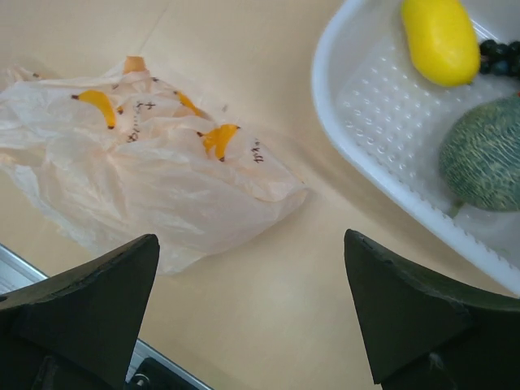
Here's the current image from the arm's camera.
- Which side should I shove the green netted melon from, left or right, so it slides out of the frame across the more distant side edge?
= right
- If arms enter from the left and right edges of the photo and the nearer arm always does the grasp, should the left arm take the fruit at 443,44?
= no
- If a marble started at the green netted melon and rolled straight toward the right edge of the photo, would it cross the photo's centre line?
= no
